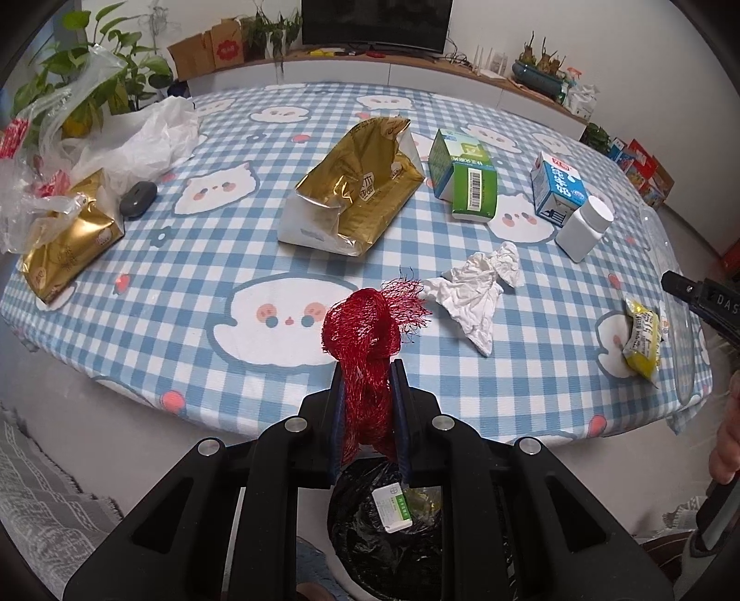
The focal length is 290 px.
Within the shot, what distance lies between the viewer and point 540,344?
0.21 meters

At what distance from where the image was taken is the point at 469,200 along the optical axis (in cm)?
24.7

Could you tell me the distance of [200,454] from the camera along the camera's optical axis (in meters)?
0.06

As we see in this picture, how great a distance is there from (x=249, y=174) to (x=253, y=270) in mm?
145

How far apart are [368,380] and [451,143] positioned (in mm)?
265

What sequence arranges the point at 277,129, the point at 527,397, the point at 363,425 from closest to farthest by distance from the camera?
the point at 363,425 → the point at 527,397 → the point at 277,129

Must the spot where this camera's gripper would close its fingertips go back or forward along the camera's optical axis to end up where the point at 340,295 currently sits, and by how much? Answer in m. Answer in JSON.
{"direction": "forward", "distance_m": 0.086}

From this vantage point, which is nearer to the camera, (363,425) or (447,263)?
(363,425)

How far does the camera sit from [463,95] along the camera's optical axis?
1.10 metres

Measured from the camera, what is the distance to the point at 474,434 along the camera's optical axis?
0.07 meters

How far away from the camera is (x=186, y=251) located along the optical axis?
0.23 m

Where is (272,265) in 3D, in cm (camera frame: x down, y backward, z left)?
(-3.1, -22.6, 7.9)

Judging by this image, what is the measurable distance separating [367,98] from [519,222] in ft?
1.16

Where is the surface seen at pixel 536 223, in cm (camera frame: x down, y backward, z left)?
(-9.4, -28.0, -19.7)

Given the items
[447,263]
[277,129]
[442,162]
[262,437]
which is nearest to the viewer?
[262,437]

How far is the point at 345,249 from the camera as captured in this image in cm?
19.9

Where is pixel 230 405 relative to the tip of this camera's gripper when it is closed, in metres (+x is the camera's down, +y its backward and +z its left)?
(0.035, -0.039, 0.093)

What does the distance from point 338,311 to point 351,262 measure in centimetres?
12.0

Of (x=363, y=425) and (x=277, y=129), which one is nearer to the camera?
(x=363, y=425)

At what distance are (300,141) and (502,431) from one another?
387 mm

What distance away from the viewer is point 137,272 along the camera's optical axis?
0.21 metres

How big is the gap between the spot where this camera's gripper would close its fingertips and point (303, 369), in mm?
72

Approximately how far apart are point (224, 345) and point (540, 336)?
10.01 inches

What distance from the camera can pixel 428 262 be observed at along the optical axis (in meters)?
0.24

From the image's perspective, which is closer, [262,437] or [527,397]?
[262,437]

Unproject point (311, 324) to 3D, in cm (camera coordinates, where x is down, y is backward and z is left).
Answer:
(1.5, -20.3, 4.1)

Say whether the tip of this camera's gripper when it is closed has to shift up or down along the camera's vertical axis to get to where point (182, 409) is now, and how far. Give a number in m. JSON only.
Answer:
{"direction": "down", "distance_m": 0.042}
